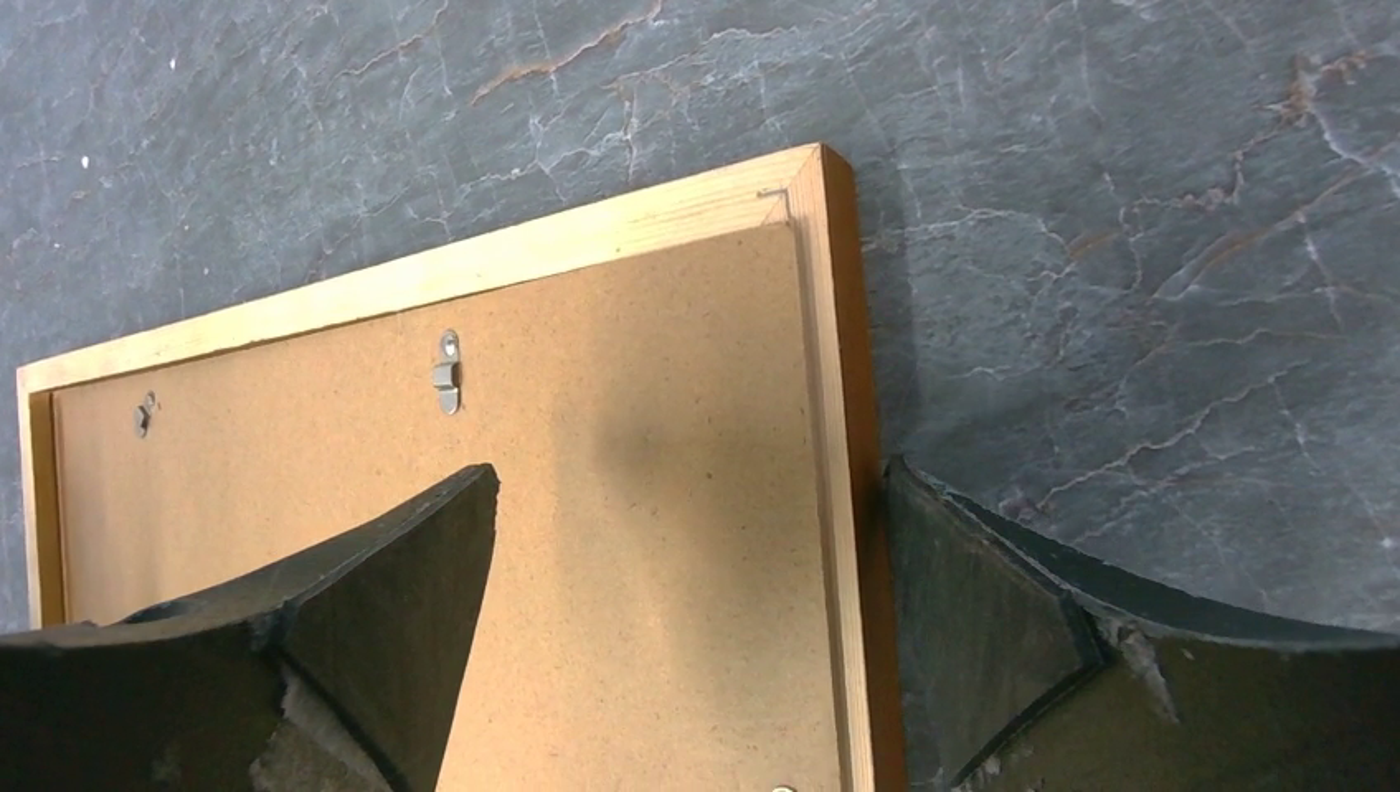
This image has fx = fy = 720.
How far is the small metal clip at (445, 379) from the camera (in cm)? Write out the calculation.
Real size ≈ 2.4 cm
Edges: (445, 330), (445, 413)
Size in pixels = 413 − 330 = 83 px
Depth = focal length × real size ÷ size in pixels = 720 × 2.4 ÷ 83 = 20.8 cm
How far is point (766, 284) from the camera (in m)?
0.15
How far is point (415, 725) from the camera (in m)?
0.10
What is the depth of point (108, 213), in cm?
34.9
